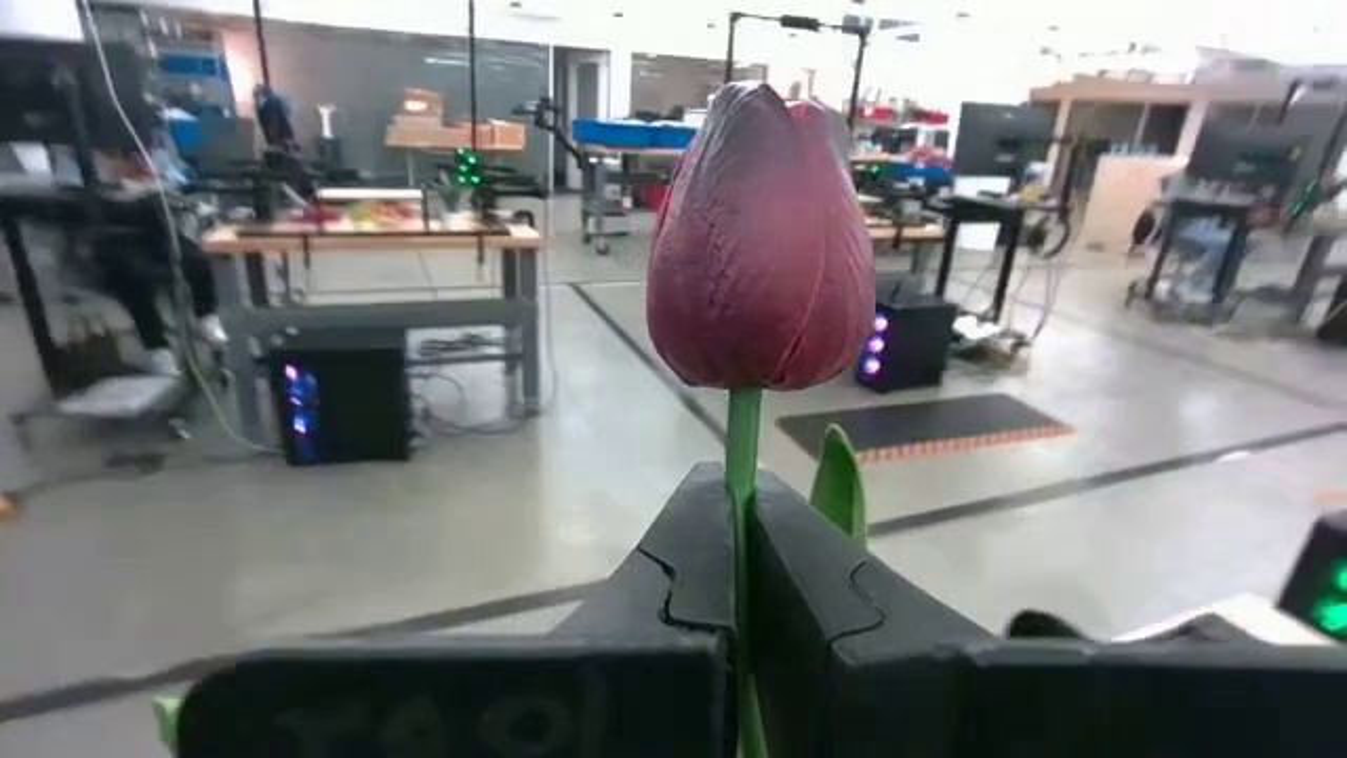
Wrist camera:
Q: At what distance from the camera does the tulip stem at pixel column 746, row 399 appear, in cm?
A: Approx. 10.1 centimeters.
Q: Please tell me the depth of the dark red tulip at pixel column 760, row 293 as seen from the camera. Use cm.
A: Approx. 9.1 centimeters.
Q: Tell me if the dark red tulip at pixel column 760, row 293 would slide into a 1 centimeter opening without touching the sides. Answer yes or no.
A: No.
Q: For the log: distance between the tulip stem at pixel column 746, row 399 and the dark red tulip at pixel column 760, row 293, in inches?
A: Approx. 0.7 inches.
